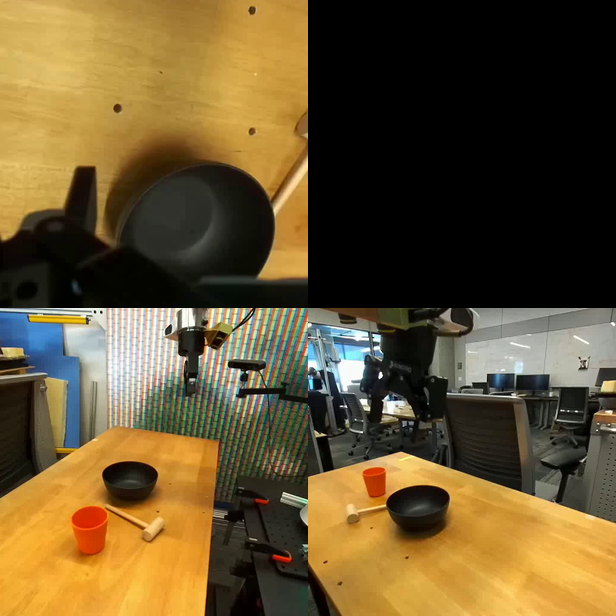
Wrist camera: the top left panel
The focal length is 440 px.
Input: From point (277, 210), how far is the black bowl at (192, 217)? [millimetres] Just the number.
Output: 106
Input: How far is point (241, 107) away from point (44, 6)? [millimetres] Just the number.
Output: 235
Input: Work out how far the black bowl at (192, 217) is from the camera's viewpoint. [millimetres] Just the number.
Output: 509
Input: What is the depth value of point (211, 226)? [millimetres] Just the number.
Output: 519
Input: Along the viewing direction, how far away is point (168, 62)? [millimetres] Just the number.
Output: 448
Input: Is point (266, 113) more distant from the camera than 400 millimetres? Return a boolean.
Output: true
Input: Next, the distance between point (218, 169) and point (211, 226). [millimetres] Just the number.
Output: 97
Input: Length of the straight line joining point (266, 113) and point (168, 62)? [millimetres] Just the number.
Output: 134
